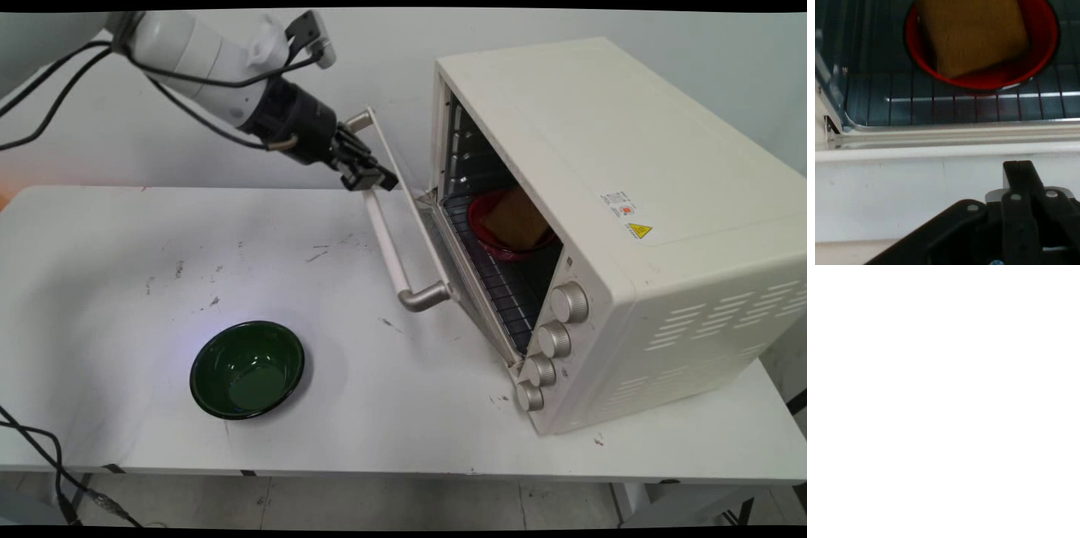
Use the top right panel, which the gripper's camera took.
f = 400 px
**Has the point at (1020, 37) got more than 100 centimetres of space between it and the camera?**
no

